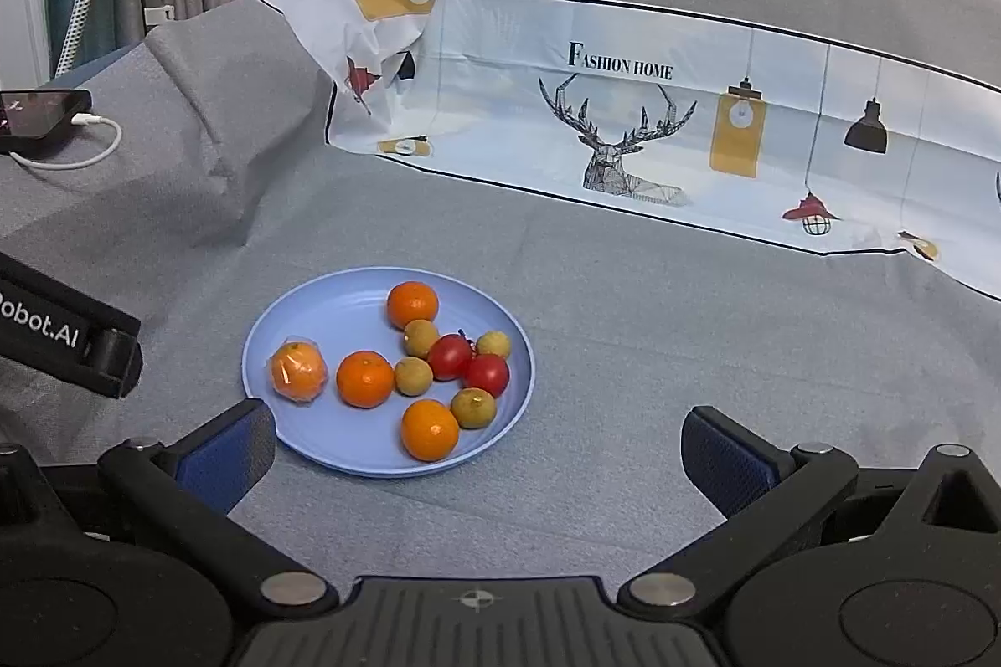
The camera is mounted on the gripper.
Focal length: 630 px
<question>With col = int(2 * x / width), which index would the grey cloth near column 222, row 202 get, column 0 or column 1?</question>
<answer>column 0</answer>
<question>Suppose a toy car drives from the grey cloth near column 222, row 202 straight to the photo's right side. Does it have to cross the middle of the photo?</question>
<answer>yes</answer>
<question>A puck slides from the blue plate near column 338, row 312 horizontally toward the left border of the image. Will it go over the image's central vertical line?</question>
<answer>no</answer>
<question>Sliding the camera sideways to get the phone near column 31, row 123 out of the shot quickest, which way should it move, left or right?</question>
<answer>right</answer>
